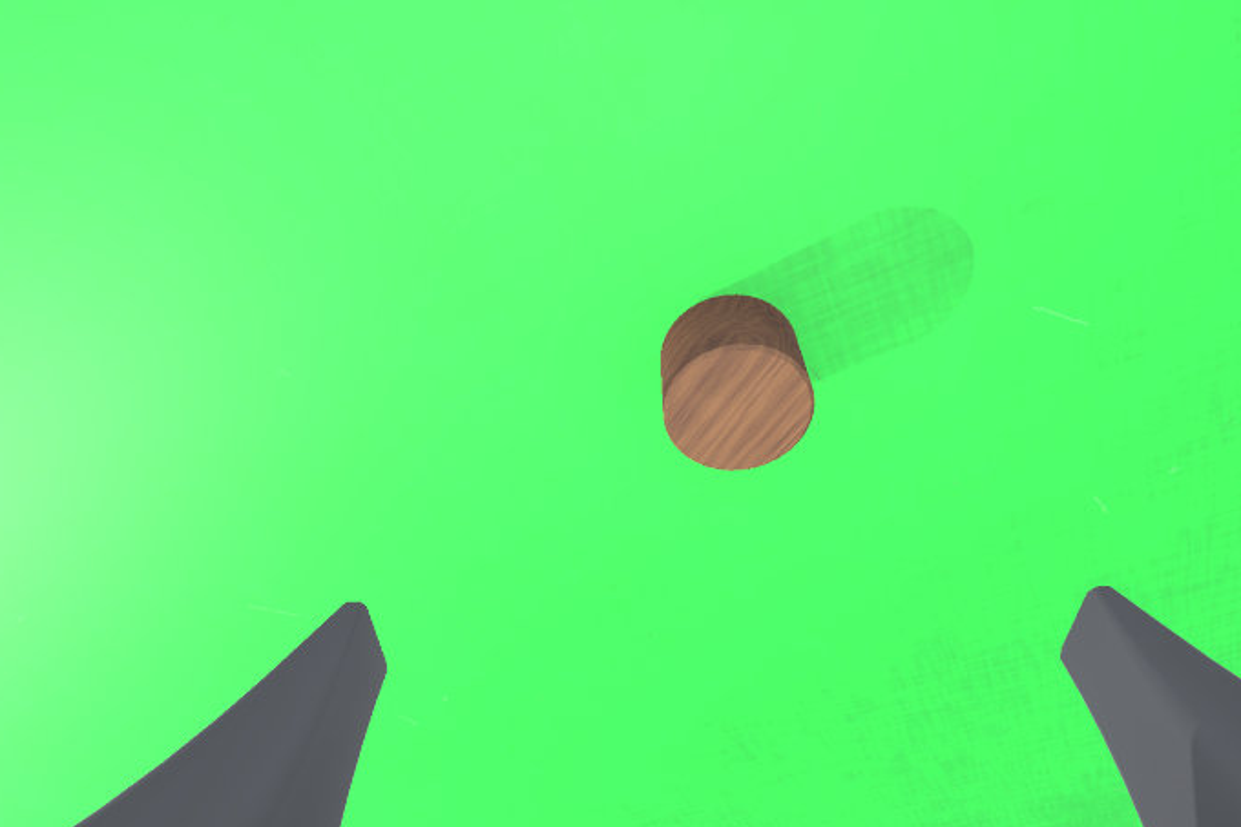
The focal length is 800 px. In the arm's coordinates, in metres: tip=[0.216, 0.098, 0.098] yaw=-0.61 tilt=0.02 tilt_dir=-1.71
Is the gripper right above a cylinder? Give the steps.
Cylinder: pixel (734, 384)
Going straight down, the gripper lands at: (683, 277)
Gap right in the image ≈ 0.012 m
Gap up in the image ≈ -0.016 m
Image right, in the arm's axes = (cos(yaw), sin(yaw)) = (cos(-0.61), sin(-0.61)) = (0.820, -0.573)
Image up, in the arm's axes = (-sin(yaw), cos(yaw)) = (0.573, 0.820)
Move = gap right × image right + gap up × image up = 0.012 × (0.820, -0.573) + (-0.016) × (0.573, 0.820) = (0.001, -0.020) m
Goal = tip + move = (0.216, 0.098) + (0.001, -0.020) = (0.217, 0.078) m
Length of the move = √(0.001² + (-0.020)²) = 0.02002 m
Lined up (within 0.02 m)? 0.02002 ≥ 0.02, so no
